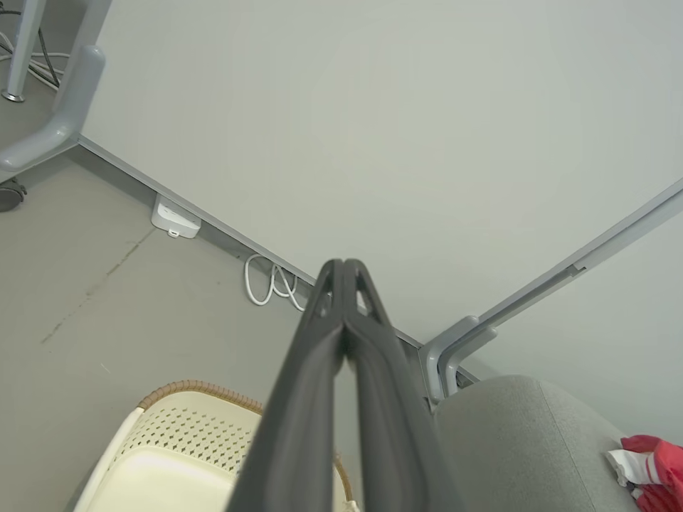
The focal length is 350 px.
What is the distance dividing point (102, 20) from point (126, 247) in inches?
14.79

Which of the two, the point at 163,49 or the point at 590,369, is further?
the point at 590,369

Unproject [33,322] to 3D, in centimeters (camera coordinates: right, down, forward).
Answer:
(-42.6, 9.2, 48.1)

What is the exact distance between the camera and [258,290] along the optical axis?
31.59 inches

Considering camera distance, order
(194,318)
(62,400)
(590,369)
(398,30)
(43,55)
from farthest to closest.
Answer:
(590,369) → (43,55) → (194,318) → (398,30) → (62,400)

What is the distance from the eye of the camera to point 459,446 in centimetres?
63.1

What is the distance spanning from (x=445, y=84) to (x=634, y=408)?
1.25m

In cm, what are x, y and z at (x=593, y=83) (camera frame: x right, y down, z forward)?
(42.1, -28.8, 54.9)

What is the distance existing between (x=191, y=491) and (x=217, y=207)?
1.609ft

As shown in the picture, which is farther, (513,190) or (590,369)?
(590,369)

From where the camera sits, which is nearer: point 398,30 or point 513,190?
point 398,30

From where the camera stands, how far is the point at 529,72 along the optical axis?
54.5 cm

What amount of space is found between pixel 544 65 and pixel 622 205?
349 millimetres

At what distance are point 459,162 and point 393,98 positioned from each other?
0.17 metres

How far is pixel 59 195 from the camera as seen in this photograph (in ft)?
2.06

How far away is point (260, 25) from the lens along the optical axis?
0.53 meters

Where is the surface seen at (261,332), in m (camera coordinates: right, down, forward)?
(-0.166, 0.157, 0.731)

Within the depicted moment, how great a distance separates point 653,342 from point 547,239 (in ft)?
1.75

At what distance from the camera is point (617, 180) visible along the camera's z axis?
647 mm

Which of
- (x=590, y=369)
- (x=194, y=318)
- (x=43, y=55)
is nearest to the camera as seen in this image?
(x=194, y=318)

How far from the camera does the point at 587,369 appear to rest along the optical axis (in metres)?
1.00

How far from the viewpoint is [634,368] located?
98.6cm

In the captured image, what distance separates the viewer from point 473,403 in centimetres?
66.8
